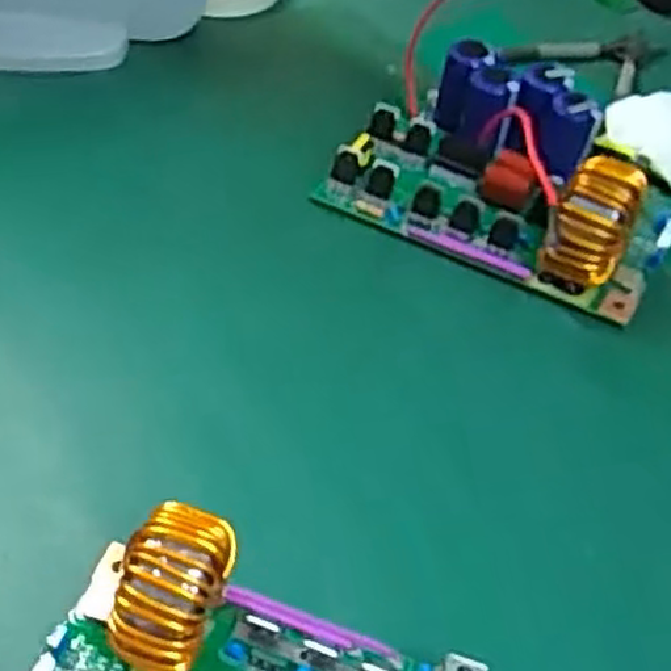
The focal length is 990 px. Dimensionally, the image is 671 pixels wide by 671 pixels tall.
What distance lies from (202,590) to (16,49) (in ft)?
1.534

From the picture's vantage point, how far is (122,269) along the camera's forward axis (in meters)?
0.581

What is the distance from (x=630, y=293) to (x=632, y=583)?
181mm

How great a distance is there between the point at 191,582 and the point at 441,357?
0.234 metres

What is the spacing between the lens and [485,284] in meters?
0.587

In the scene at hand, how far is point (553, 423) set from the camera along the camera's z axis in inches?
20.57

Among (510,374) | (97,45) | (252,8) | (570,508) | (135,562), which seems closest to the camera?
(135,562)

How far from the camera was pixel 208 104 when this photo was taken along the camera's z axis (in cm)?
67.5

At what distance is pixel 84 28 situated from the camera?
2.278 ft

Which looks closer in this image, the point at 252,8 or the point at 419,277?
the point at 419,277

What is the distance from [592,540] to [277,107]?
34.7 cm

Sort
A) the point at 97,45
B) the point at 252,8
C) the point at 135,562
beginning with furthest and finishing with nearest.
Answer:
the point at 252,8 → the point at 97,45 → the point at 135,562

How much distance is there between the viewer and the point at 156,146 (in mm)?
646

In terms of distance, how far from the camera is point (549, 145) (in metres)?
0.627

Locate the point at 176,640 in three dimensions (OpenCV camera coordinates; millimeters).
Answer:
(-59, 113, 355)

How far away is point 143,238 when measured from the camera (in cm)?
59.6

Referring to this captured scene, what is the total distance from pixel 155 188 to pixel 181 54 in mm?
147

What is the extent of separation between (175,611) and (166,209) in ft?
1.038

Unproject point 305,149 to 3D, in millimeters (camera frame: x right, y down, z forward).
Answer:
(-22, -116, 641)

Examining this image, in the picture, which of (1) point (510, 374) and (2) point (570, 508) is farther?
(1) point (510, 374)

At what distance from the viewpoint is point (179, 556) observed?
1.195 ft

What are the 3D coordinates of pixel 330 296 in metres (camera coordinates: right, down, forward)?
(-0.005, -0.022, 0.578)
